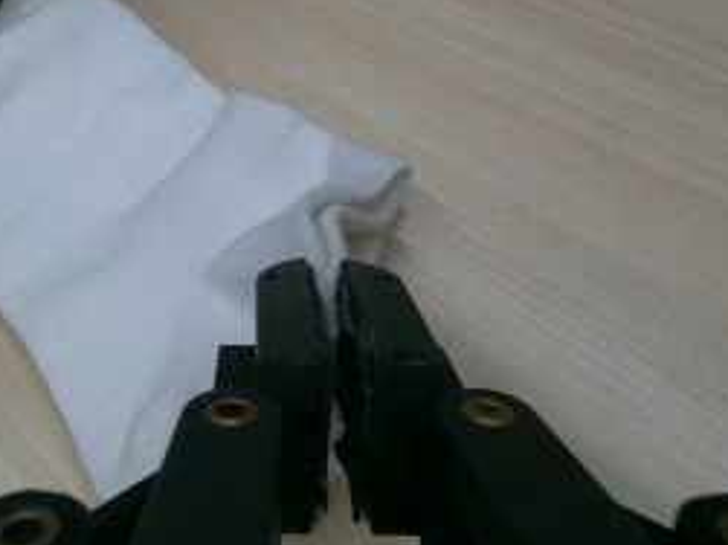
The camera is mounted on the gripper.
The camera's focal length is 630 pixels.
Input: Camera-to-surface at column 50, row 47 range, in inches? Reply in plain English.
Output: The distance between the lens and the surface at column 50, row 47 is 6.7 inches.
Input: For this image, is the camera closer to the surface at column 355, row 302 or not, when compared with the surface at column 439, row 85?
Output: Yes.
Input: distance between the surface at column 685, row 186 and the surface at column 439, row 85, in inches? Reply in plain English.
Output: The direct distance between the surface at column 685, row 186 and the surface at column 439, row 85 works out to 2.4 inches.
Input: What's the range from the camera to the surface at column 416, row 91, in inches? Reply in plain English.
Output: Relative to the camera, the surface at column 416, row 91 sits at a depth of 6.6 inches.
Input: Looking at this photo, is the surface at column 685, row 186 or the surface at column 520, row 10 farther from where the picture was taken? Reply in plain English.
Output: Of the surface at column 685, row 186 and the surface at column 520, row 10, the one farther from the camera is the surface at column 520, row 10.
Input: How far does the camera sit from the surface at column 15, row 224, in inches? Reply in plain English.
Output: From the viewpoint of this photo, the surface at column 15, row 224 is 6.0 inches away.
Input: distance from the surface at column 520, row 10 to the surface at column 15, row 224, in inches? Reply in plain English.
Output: The surface at column 520, row 10 and the surface at column 15, row 224 are 5.8 inches apart.
